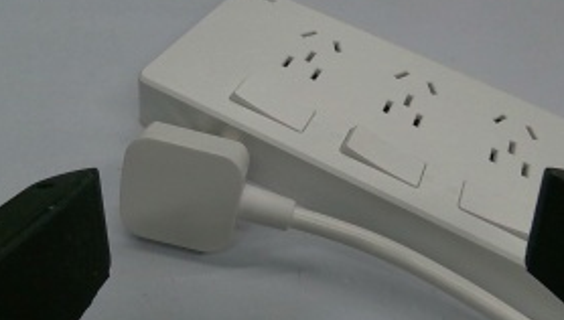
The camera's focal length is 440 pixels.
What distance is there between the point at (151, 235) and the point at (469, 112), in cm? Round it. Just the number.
13
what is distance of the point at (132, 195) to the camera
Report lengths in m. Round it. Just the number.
0.14
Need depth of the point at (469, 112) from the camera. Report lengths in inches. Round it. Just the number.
7
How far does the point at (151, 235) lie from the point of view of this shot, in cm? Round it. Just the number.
14
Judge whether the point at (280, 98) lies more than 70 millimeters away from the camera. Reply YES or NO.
YES
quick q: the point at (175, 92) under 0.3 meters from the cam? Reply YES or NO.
YES
